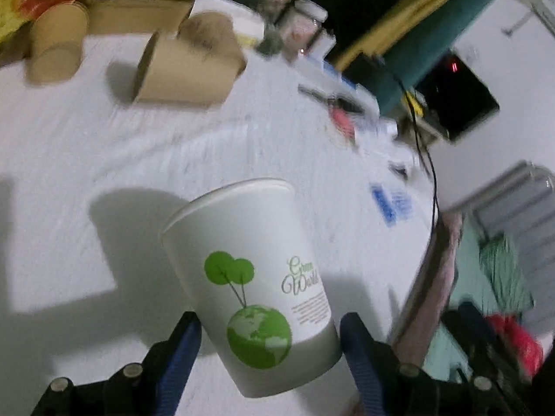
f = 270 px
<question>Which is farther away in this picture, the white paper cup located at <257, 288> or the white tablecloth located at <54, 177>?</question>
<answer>The white tablecloth.</answer>
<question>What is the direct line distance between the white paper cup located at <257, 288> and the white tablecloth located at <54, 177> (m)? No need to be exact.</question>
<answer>Approx. 0.17 metres.</answer>
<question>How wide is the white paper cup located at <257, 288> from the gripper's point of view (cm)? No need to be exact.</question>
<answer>Approx. 5 centimetres.</answer>
